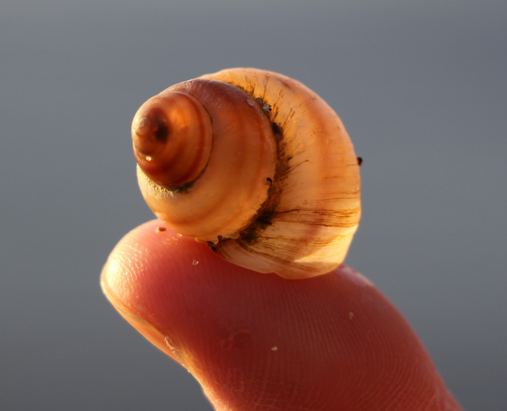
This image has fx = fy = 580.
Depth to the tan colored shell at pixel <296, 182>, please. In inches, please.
1.7 inches
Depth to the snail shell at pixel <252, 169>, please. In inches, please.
1.6 inches
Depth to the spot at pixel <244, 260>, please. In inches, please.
1.8 inches
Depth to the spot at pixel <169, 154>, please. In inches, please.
1.6 inches
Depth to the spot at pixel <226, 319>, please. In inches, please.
1.8 inches
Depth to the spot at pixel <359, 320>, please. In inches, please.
1.9 inches
